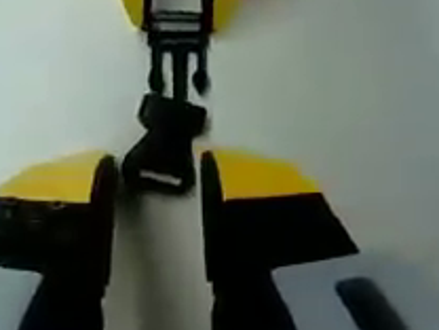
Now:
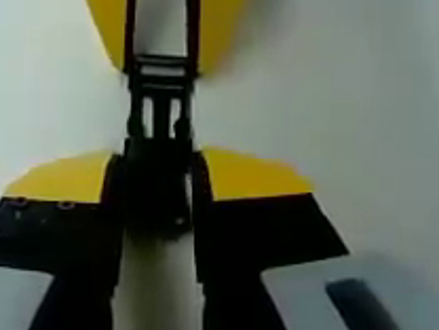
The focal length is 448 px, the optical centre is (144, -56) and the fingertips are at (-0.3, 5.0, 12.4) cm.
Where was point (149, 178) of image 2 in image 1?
[167, 132]
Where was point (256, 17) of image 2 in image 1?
out of view
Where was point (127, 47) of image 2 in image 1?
[146, 5]
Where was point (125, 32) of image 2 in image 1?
out of view
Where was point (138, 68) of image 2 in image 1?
[156, 25]
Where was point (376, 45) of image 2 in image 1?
[382, 13]
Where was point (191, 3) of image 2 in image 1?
out of view
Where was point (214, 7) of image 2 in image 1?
out of view
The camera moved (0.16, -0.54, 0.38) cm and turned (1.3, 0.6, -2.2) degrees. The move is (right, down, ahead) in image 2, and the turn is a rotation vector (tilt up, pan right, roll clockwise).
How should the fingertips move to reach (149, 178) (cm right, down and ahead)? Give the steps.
Same point in image 1: (167, 132)
Lens distortion: too large to triangulate
Depth ≈ 11.3 cm
Right of the camera ≈ 0.1 cm
Down from the camera ≈ 6.5 cm
From the fingertips = (right, down, depth) − fingertips = (0.1, 6.5, 11.3) − (-0.3, 5.0, 12.4) = (0.4, 1.5, -1.1) cm
Is that point where the fingertips would close? maybe
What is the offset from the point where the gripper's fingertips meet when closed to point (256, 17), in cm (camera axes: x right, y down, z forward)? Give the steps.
Same point in image 1: out of view, so can't triangulate
Depth ≈ 16.5 cm
Right of the camera ≈ 4.3 cm
Down from the camera ≈ 2.8 cm
From the fingertips = (right, down, depth) − fingertips = (4.3, 2.8, 16.5) − (-0.3, 5.0, 12.4) = (4.6, -2.2, 4.1) cm
Is that point where the fingertips would close? no
